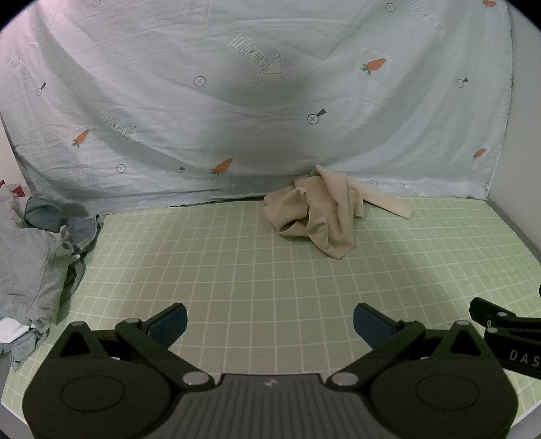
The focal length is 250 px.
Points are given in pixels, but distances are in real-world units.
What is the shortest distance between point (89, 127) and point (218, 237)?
51.7 centimetres

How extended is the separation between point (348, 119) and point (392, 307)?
1.497 ft

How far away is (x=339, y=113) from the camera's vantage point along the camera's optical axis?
1.836ft

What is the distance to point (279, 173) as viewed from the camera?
66.8cm

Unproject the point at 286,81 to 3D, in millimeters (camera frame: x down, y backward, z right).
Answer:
(-367, -515, 36)

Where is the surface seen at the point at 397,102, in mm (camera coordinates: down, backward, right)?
(-349, -529, 327)

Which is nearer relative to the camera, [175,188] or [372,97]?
[372,97]

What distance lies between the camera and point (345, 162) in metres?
0.65

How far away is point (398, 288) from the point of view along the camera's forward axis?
40.5cm

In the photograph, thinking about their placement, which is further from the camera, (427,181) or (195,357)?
(427,181)

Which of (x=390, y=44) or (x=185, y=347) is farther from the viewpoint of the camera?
(x=390, y=44)

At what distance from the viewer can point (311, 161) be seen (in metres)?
0.64

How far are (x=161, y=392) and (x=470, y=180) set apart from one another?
3.133 feet

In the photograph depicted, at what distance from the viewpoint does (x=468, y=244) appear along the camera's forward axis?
0.48m

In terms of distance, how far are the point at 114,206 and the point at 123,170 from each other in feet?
0.42

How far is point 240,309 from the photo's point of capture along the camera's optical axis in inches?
15.63

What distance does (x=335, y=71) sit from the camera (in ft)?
1.62

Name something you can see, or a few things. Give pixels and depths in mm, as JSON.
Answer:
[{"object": "green grid mat", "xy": [236, 270], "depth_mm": 468}]
